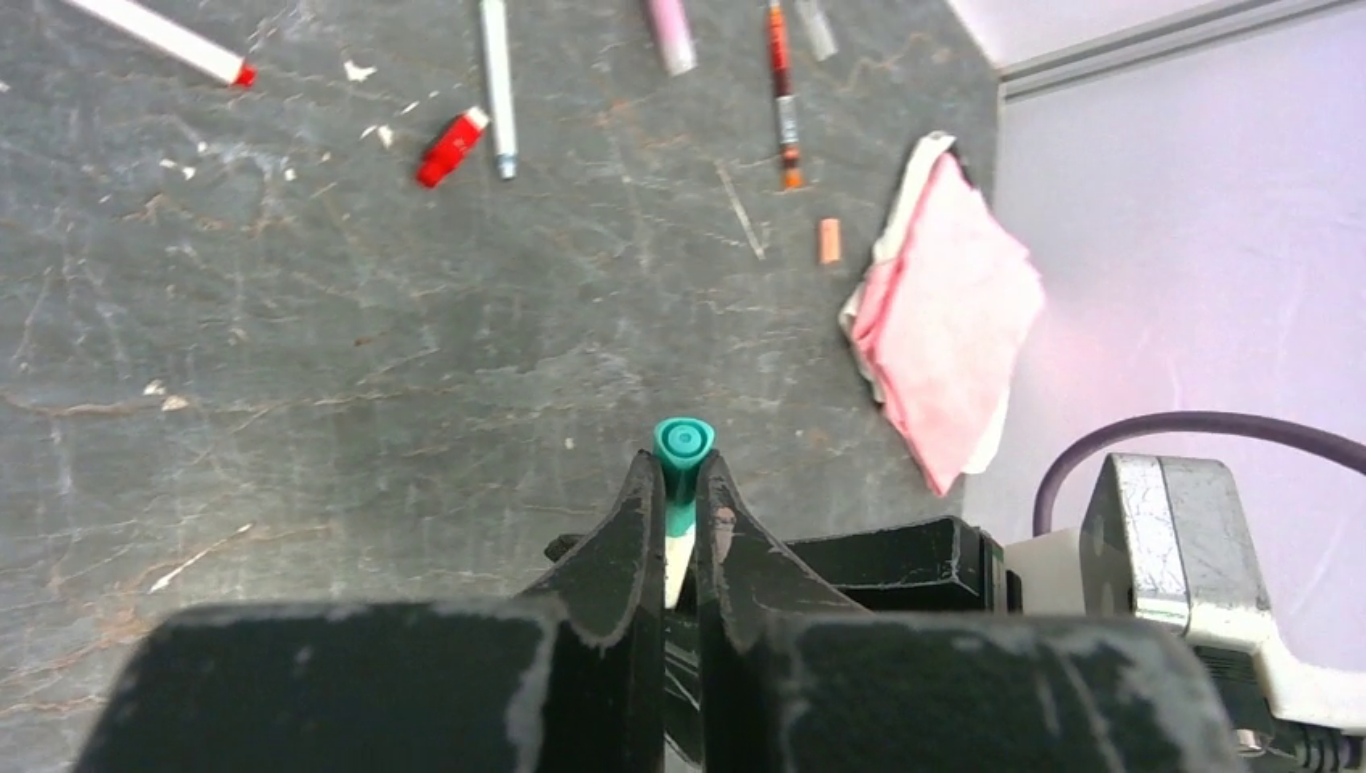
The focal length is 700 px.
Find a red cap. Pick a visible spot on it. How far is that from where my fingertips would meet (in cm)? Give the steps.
Where the fingertips would meet: at (684, 476), depth: about 14.9 cm
Red cap: at (453, 145), depth: about 28.8 cm
Ahead = object depth - fingertip depth = 28.8 - 14.9 = 13.9 cm
Right of the fingertips: about -9.8 cm
Down from the fingertips: about -12.0 cm
Straight-line distance = sqrt(ahead^2 + right^2 + down^2) = sqrt(13.9^2 + (-9.8)^2 + (-12.0)^2) = 20.8 cm
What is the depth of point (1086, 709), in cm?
3.1
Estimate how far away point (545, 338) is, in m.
0.336
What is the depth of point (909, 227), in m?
0.549
